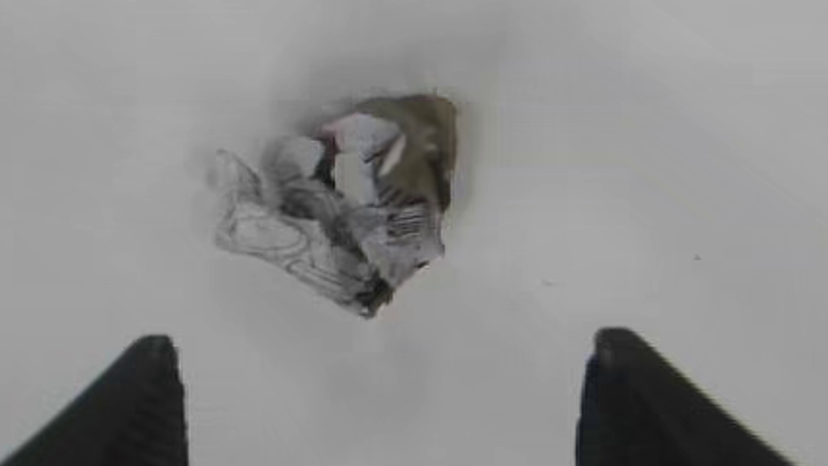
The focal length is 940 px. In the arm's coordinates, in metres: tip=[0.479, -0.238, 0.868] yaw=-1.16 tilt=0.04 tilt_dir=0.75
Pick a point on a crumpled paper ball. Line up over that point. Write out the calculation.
Crumpled paper ball: at (336, 195)
Spot straight below the gripper: (374, 159)
Offset right in the picture ≈ -0.007 m
Offset up in the picture ≈ -0.007 m
Picture right, in the arm's axes = (cos(yaw), sin(yaw)) = (cos(-1.16), sin(-1.16)) = (0.399, -0.917)
Picture up, in the arm's axes = (-sin(yaw), cos(yaw)) = (0.917, 0.399)
Move = offset right · picture right + offset up · picture up = -0.007 · (0.399, -0.917) + (-0.007) · (0.917, 0.399) = (-0.009, 0.004) m
Target = tip + move = (0.479, -0.238) + (-0.009, 0.004) = (0.470, -0.234) m
Distance to move = √((-0.009)² + 0.004²) = 0.010 m
Lined up before moving (within 0.02 m)? 0.010 < 0.02, so yes
